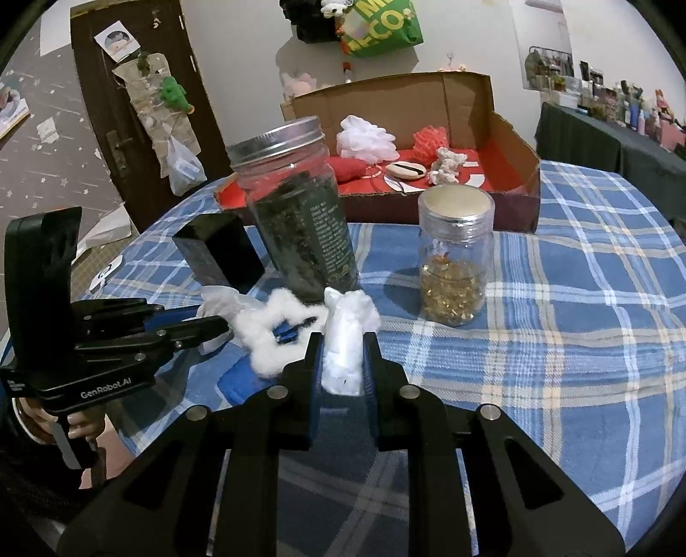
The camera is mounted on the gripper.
[request] Work out which of pixel [266, 226] and pixel [292, 75] is closer to the camera.
[reply] pixel [266, 226]
[request] Work out which of pixel [209, 160] and pixel [241, 395] is closer to the camera.
[reply] pixel [241, 395]
[request] Could you estimate how far pixel [316, 150] is from the camera?
[reply] 13.0 cm
[request] How far does the camera sit from pixel [508, 349]?
[reply] 12.7 cm
[request] Report the depth value at pixel [254, 162].
[reply] 12.0 cm
[request] In three-dimensional space, how far apart are pixel [254, 162] and pixel [241, 395]?
[reply] 13.1 cm
[request] Now find how far pixel [266, 226] is from pixel [292, 75].
[reply] 137.8 cm
